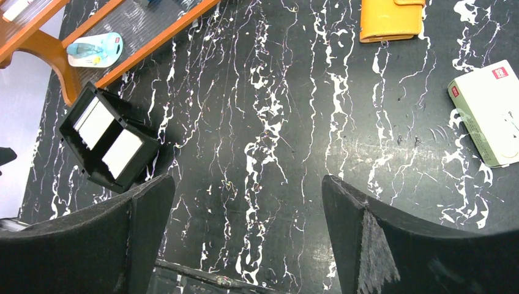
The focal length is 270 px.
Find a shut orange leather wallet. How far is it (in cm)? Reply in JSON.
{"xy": [392, 18], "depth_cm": 36.7}
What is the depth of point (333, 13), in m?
0.42
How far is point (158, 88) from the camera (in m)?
0.53
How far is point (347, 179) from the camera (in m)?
0.37
